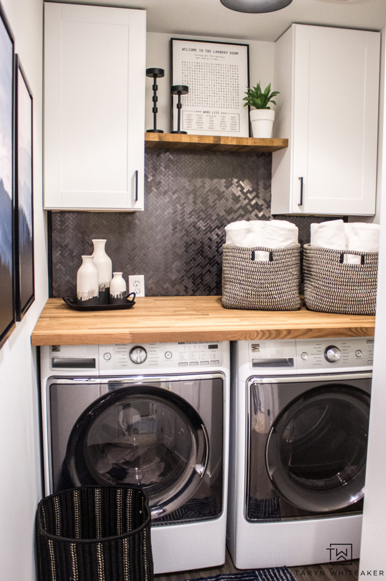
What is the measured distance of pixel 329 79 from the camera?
242cm

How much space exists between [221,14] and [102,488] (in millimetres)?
2198

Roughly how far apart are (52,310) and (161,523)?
1.02 metres

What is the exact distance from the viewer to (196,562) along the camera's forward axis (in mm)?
1997

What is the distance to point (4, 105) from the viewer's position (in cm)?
99

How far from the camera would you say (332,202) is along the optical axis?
248cm

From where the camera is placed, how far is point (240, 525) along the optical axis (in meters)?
2.00

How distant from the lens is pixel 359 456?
206 centimetres

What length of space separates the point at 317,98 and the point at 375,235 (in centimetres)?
79

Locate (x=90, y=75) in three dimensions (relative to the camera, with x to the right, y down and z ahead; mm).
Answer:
(-471, -991, 2205)

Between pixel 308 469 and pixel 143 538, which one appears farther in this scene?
pixel 308 469

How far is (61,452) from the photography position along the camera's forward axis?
1.83m

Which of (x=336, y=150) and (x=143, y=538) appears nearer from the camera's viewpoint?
(x=143, y=538)

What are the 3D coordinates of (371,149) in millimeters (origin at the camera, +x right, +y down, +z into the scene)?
(930, -733, 2494)

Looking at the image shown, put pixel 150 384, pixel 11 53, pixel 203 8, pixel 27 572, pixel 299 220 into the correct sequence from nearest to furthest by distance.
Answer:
pixel 11 53
pixel 27 572
pixel 150 384
pixel 203 8
pixel 299 220

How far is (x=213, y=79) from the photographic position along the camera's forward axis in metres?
2.57

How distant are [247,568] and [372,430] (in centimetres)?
101

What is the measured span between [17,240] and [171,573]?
5.14 ft

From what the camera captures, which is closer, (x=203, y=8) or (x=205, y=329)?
(x=205, y=329)

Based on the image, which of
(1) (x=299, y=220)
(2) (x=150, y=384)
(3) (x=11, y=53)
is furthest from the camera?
(1) (x=299, y=220)

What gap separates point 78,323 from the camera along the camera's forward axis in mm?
1902

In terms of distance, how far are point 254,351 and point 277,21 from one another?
5.47 feet

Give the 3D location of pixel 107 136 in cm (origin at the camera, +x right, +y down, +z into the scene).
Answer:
(-40, -72, 224)
